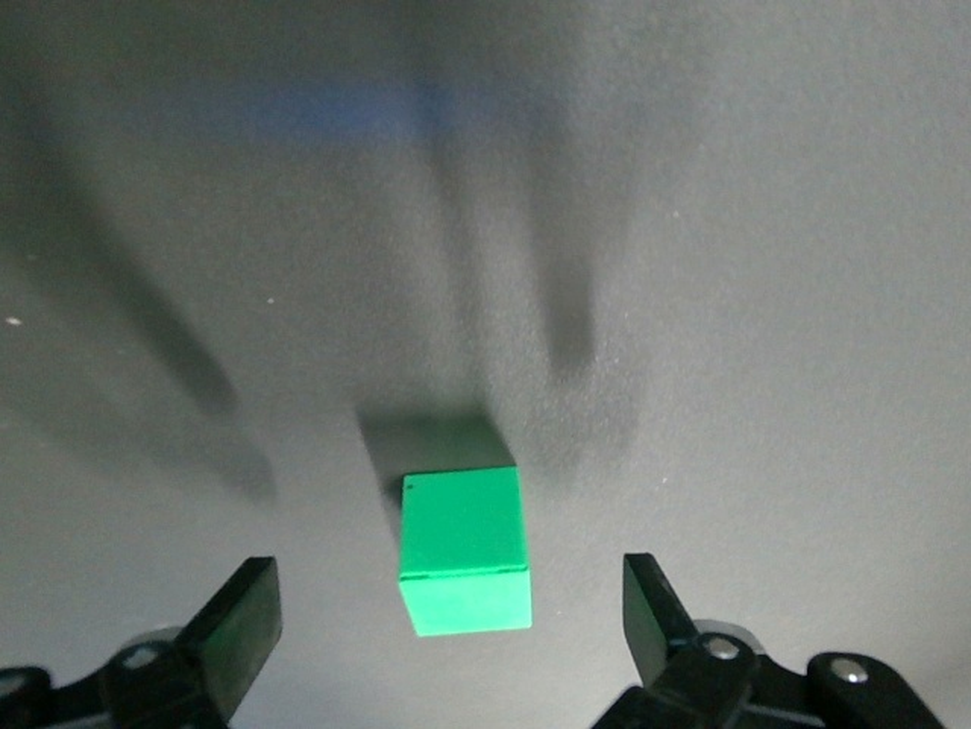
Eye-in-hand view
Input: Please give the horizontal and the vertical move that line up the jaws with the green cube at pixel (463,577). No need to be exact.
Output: Right 0 centimeters, up 1 centimeter
